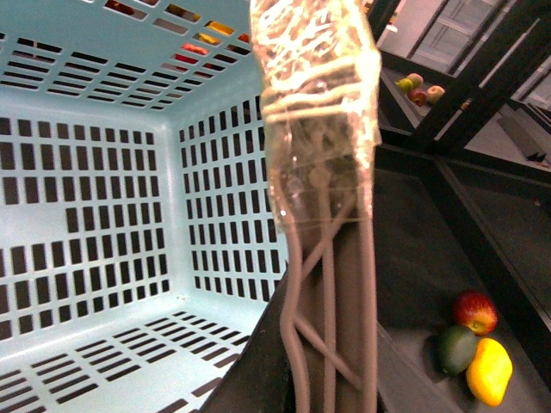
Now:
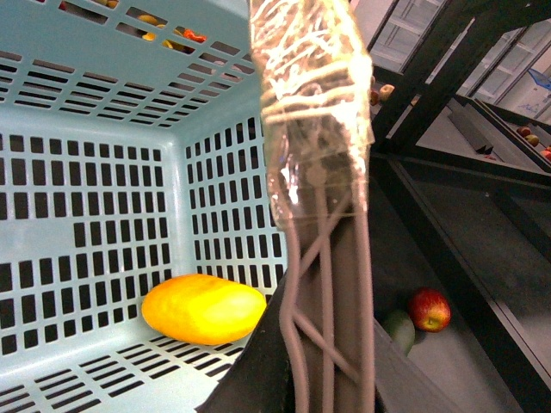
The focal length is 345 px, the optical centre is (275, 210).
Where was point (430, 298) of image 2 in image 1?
[476, 301]
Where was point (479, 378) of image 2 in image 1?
[527, 386]
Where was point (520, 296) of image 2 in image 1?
out of view
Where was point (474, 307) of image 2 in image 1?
[522, 315]
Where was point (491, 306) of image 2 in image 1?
[541, 315]
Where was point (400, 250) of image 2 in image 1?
[445, 253]
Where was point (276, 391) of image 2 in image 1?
on the gripper
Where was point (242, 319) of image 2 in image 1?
hidden
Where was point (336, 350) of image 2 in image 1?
on the gripper
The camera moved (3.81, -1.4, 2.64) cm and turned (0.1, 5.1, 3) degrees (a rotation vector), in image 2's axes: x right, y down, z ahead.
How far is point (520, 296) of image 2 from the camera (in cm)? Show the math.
Match in image 1: out of view, so can't triangulate
Depth ≈ 91.0 cm
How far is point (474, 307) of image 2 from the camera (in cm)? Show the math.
Match in image 1: (522, 315)
Lens distortion: small
Without the rotation = (522, 315) rotated by (-0.1, -5.1, -3) degrees = (483, 298)
Shift in x = 483 − 474 = 9 px, too small to triangulate
Depth ≈ 78.2 cm
